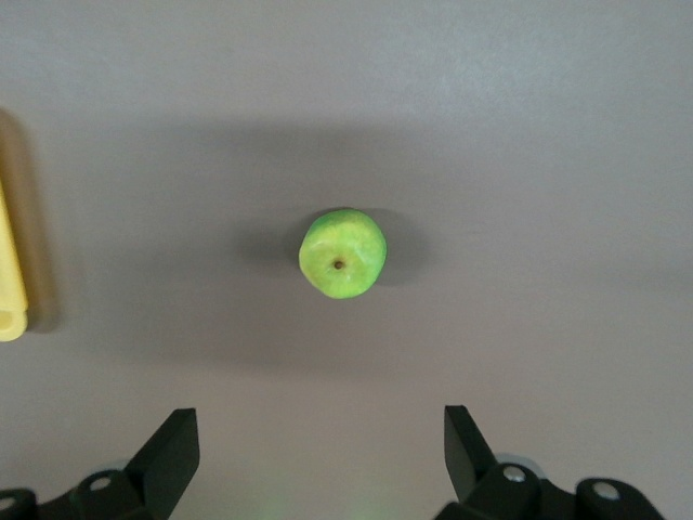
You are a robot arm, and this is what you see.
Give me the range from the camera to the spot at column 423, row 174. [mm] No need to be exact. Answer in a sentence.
That's 393 mm.
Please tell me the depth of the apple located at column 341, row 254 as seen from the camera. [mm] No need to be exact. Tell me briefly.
Estimated at 358 mm.
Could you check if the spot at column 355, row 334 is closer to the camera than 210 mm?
No
